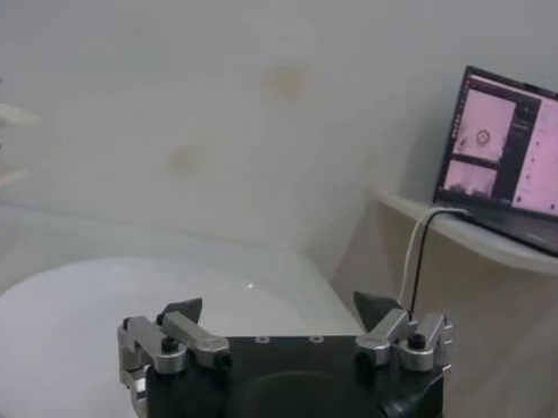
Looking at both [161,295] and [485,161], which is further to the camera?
[485,161]

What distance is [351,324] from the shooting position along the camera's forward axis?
522mm

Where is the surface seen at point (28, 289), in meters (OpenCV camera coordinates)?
(-0.255, 0.082, 0.367)

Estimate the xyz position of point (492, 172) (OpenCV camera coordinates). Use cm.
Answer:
(40.9, -7.1, 73.4)

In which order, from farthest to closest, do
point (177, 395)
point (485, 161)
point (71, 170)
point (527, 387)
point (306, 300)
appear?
1. point (527, 387)
2. point (485, 161)
3. point (71, 170)
4. point (306, 300)
5. point (177, 395)

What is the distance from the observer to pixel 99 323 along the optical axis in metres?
0.374

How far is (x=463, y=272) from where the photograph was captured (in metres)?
0.832

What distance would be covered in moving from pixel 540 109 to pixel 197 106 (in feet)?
2.164

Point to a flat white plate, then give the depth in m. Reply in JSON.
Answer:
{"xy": [67, 328], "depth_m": 0.349}

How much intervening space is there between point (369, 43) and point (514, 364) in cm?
83.4

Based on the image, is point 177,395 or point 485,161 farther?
point 485,161

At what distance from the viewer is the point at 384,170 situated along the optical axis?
78.4 centimetres

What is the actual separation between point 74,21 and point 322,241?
60.7 centimetres

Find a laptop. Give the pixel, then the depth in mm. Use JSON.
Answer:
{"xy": [519, 153], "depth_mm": 746}

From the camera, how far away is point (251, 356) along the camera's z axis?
0.153 meters

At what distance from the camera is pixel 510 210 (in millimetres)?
755

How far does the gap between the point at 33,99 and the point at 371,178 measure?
2.113 ft

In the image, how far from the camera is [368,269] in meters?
0.830

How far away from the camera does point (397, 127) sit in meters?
0.767
